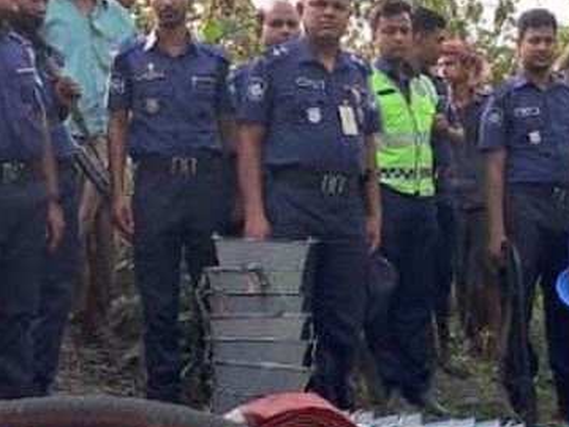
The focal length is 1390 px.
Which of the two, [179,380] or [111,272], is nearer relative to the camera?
[179,380]

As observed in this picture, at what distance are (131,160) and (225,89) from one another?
51 centimetres

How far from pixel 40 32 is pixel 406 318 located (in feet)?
7.07

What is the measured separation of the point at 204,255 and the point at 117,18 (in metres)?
1.64

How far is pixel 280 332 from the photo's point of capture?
526 centimetres

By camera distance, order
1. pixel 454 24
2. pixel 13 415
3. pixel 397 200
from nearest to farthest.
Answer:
1. pixel 13 415
2. pixel 397 200
3. pixel 454 24

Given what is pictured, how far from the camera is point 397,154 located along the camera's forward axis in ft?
21.0

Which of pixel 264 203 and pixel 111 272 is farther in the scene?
pixel 111 272

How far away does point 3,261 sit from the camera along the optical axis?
522cm

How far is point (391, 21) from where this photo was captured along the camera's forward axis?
647 centimetres

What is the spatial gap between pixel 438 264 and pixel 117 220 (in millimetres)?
1760

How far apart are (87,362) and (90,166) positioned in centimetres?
102

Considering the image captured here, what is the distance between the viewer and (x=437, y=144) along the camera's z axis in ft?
23.9

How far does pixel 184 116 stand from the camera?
582 cm

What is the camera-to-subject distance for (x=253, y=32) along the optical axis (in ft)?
29.2

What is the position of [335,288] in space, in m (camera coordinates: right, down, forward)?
(0.21, 0.31, 5.72)

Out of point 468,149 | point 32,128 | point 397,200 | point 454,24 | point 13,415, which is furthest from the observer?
point 454,24

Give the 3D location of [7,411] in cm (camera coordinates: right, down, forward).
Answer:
(-77, 55, 392)

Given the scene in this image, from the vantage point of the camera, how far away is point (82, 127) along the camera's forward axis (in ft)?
21.8

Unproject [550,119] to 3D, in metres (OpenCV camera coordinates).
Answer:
(1.21, -0.43, 6.31)

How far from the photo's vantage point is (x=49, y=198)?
5.31m

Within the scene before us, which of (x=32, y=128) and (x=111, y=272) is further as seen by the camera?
(x=111, y=272)

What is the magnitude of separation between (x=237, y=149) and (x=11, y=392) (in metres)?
1.34
